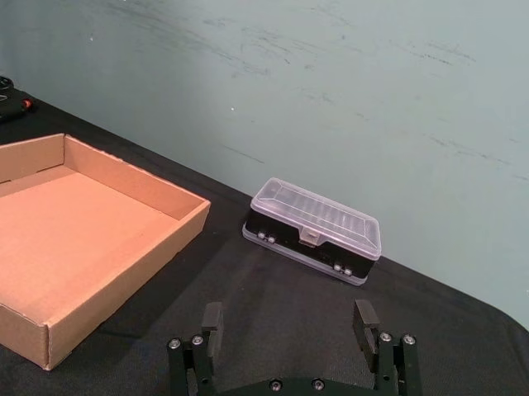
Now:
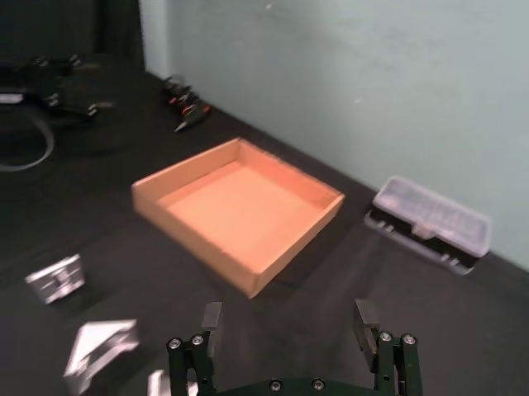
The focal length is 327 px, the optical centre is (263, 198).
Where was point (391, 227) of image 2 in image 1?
[273, 237]
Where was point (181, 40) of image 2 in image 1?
[13, 34]
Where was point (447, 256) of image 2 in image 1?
[338, 267]
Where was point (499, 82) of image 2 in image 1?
[365, 88]
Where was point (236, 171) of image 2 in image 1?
[61, 177]
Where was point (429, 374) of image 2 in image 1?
out of view
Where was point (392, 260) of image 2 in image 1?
[277, 278]
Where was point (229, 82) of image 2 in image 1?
[82, 89]
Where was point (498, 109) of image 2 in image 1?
[367, 114]
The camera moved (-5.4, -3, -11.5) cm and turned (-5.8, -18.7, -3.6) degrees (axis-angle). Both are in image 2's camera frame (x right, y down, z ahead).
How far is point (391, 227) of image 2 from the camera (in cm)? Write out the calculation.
Match in image 1: (273, 237)
Lens distortion: small
Without the rotation = (273, 237) rotated by (5.8, 18.7, 3.6) degrees = (383, 209)
Disparity in y = 209 - 227 = -18 px
Pixels from centre = 209 - 198 = 11 px
Depth = (focal length * move down - pixels from centre * move ahead) / disparity = (327 * (-3) - 11 * (-11.5)) / (-18) = (-981 - (-126.5)) / (-18) = -854.5 / (-18) = 47.5 cm
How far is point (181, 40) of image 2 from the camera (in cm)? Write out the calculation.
Match in image 1: (13, 34)
Lens distortion: small
Without the rotation = (13, 34) rotated by (5.8, 18.7, 3.6) degrees = (154, 11)
Disparity in y = 11 - 40 = -29 px
Pixels from centre = 11 - 198 = -187 px
Depth = (focal length * move down - pixels from centre * move ahead) / disparity = (327 * (-3) - (-187) * (-11.5)) / (-29) = (-981 - 2150.5) / (-29) = -3131.5 / (-29) = 108.0 cm
